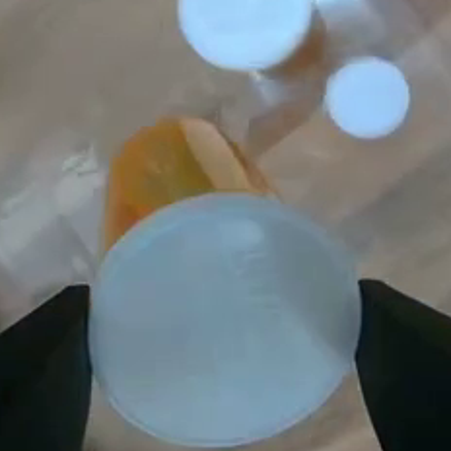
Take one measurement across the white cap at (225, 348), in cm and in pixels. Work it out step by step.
True size ≈ 4.5 cm
Edges: (225, 195), (225, 448)
Size in pixels = 448 - 195 = 253 px
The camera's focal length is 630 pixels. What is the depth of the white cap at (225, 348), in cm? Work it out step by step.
Distance = focal length * true size / size in pixels = 630 * 4.5 / 253 = 11.2 cm
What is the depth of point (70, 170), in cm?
31.6
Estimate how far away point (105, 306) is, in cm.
10.3
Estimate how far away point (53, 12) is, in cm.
30.4
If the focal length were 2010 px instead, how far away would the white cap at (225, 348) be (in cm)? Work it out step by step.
Distance = focal length * true size / size in pixels = 2010 * 4.5 / 253 = 35.8 cm
